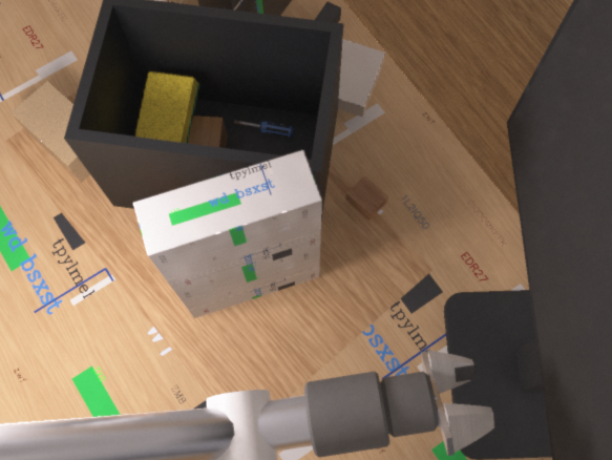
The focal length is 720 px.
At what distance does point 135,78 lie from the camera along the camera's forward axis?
1.021m

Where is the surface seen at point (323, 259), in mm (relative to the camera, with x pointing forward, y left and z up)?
(1013, -25, -42)

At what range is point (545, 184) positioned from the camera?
0.793 metres

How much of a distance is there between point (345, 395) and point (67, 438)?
25.3 cm

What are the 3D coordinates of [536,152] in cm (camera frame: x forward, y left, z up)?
(81.8, -26.4, 8.8)

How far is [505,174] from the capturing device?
1623 mm

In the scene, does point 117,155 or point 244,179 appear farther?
point 117,155

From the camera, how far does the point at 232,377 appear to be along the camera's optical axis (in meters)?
0.962

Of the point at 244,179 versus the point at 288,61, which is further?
the point at 288,61

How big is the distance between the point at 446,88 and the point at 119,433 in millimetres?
1222

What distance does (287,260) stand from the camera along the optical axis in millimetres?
880

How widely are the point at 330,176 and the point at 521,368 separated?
0.375m

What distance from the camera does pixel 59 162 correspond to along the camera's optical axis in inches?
41.86

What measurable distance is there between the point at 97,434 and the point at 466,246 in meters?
0.586

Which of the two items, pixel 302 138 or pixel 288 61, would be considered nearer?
pixel 288 61

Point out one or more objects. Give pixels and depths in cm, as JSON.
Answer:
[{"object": "sponge", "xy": [167, 107], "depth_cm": 98.3}, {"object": "block", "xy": [366, 197], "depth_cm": 101.6}, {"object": "monitor", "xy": [575, 254], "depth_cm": 71.0}, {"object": "screwdriver", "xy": [270, 127], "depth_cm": 106.0}]

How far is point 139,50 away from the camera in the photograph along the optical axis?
986mm

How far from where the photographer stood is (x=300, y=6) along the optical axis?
1151 millimetres
